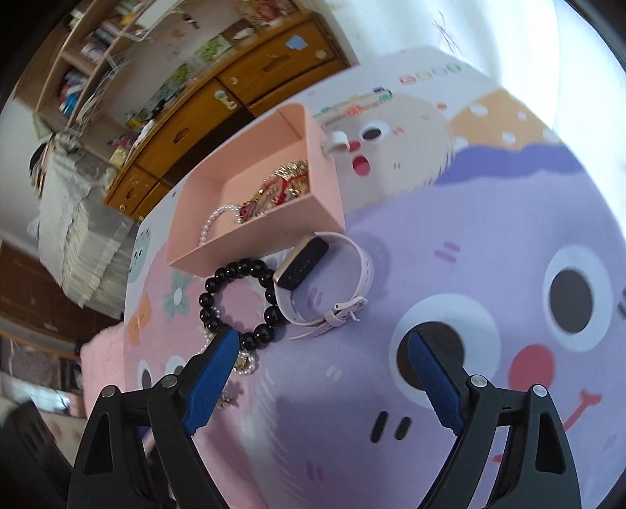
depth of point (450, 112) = 164 millimeters
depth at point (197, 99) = 551 millimeters
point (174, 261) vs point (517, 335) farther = point (174, 261)
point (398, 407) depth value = 121 millimeters
